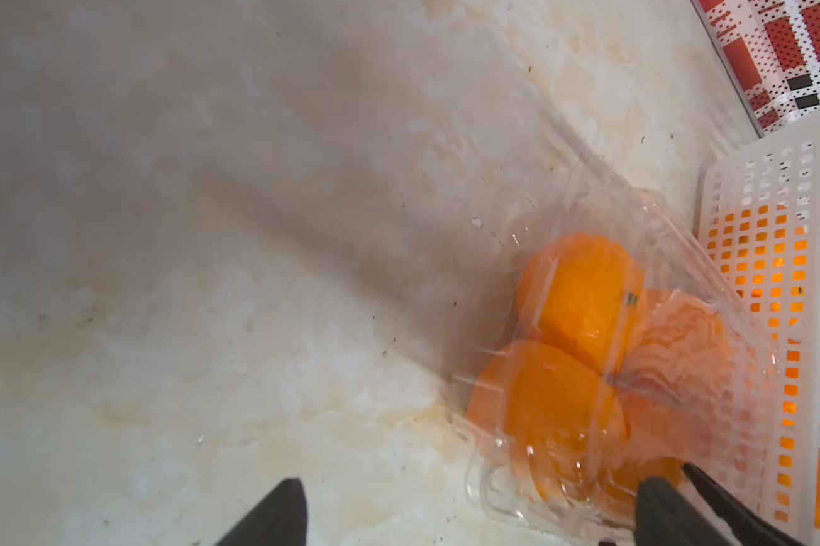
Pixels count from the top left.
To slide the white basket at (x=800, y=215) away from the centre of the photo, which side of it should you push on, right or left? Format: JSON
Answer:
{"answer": "left"}
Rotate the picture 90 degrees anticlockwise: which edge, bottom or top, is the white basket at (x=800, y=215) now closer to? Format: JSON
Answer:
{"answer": "top"}
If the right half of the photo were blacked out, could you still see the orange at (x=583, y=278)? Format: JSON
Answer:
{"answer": "no"}
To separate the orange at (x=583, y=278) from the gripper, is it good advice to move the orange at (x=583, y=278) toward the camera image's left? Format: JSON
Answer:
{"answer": "no"}
